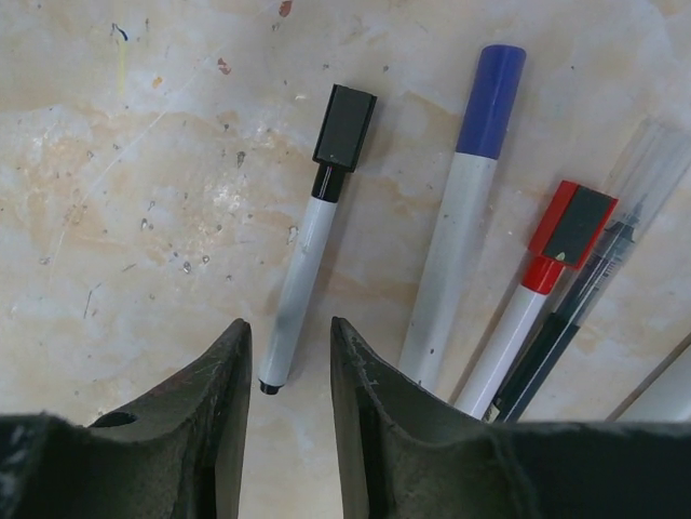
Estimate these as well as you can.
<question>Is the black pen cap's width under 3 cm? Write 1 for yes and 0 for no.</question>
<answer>1</answer>
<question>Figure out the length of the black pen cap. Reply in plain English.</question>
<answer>Probably 2.2 cm.</answer>
